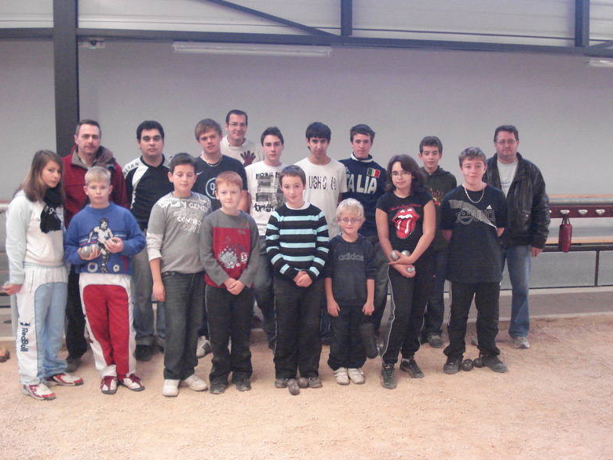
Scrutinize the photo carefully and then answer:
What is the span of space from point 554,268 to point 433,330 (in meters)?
4.07

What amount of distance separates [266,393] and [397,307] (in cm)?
103

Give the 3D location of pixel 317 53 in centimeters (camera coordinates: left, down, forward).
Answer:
(-13, -203, 661)

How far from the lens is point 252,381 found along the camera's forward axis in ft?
12.6

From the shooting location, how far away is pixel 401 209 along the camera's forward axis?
12.8 feet

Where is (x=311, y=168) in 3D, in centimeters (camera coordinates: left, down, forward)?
(-4, -46, 424)

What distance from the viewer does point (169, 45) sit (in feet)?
27.7

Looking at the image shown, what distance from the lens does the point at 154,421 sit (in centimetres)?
320

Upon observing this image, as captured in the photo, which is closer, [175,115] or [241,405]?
[241,405]

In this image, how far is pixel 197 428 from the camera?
3.11 meters

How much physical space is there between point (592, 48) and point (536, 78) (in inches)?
94.3

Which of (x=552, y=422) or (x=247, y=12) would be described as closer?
(x=552, y=422)

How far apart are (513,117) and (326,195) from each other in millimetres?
6321

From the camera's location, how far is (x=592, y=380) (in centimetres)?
382

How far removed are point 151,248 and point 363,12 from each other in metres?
4.26

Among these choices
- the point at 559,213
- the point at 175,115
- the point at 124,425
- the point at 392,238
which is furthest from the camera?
the point at 175,115

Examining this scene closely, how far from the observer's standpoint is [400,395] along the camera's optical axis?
141 inches

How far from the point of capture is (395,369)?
4056 mm

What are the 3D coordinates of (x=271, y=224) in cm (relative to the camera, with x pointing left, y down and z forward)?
(23, -3, 373)

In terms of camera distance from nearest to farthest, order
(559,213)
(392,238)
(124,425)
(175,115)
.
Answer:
(124,425), (392,238), (559,213), (175,115)

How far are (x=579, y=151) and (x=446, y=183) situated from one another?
6.39 metres

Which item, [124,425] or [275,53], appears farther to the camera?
[275,53]

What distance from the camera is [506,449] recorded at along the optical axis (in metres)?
2.87
